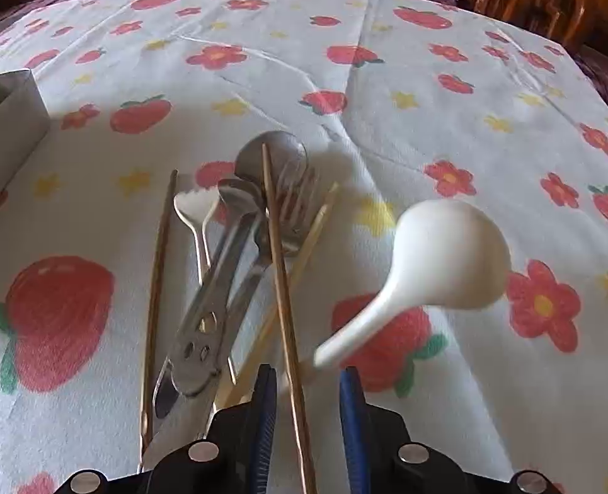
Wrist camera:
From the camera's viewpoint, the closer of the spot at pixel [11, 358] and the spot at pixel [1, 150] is the spot at pixel [11, 358].
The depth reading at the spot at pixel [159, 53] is thirty-four centimetres.
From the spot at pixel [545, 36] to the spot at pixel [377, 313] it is eighty-six centimetres.
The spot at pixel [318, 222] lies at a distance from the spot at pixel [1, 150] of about twenty-four centimetres.
